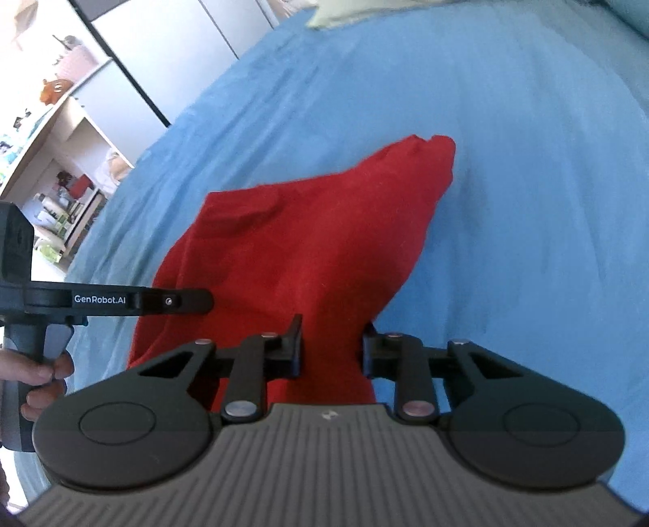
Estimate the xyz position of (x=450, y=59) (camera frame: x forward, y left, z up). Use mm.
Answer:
(355, -180, 298)

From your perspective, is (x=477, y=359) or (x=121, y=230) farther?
(x=121, y=230)

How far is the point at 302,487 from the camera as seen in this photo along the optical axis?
3.8 centimetres

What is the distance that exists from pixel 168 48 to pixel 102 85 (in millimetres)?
330

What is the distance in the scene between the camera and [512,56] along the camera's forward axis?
0.318 m

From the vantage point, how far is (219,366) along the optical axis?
8.5 centimetres

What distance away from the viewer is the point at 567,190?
175 millimetres

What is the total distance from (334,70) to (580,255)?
18.39 inches

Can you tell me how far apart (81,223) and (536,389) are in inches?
43.66

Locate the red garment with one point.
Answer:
(292, 243)

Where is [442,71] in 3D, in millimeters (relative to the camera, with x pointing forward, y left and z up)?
(337, -155, 257)

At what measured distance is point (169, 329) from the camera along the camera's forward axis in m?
0.172

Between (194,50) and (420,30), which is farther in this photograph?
(194,50)

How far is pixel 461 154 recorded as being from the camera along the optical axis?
234 mm

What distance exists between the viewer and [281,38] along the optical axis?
0.767 m

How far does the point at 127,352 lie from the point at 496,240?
0.327m

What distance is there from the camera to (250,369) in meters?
0.075

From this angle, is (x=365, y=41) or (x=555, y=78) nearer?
(x=555, y=78)
